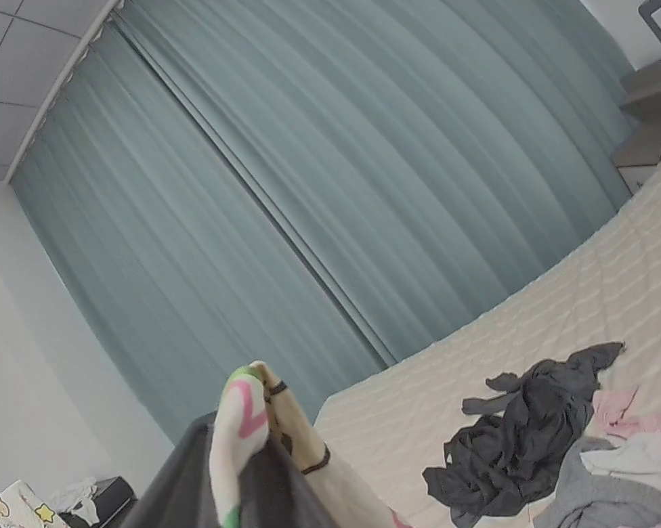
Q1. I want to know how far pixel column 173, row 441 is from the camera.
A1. 7.0 ft

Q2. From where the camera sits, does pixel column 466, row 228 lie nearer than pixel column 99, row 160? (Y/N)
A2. Y

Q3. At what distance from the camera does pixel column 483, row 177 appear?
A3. 4.8 ft

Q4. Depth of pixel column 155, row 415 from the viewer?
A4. 6.9 ft

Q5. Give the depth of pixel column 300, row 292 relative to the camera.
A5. 5.6 ft

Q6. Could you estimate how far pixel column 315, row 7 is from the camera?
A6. 4.6 ft

